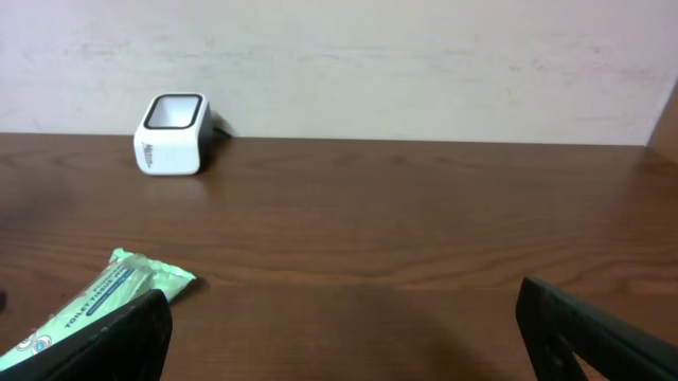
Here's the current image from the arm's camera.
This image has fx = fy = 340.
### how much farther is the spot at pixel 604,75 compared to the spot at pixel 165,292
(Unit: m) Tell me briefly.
Around 0.268m deeper.

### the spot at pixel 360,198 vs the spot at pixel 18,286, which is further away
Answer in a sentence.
It's the spot at pixel 360,198.

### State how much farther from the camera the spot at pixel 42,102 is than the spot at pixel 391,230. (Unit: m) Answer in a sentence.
That's about 0.198m.

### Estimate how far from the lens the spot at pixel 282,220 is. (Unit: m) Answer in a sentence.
It's about 0.402m away.

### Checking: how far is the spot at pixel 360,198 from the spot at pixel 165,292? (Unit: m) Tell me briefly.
~0.248m

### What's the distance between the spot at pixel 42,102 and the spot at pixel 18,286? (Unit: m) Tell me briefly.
About 0.423m apart.

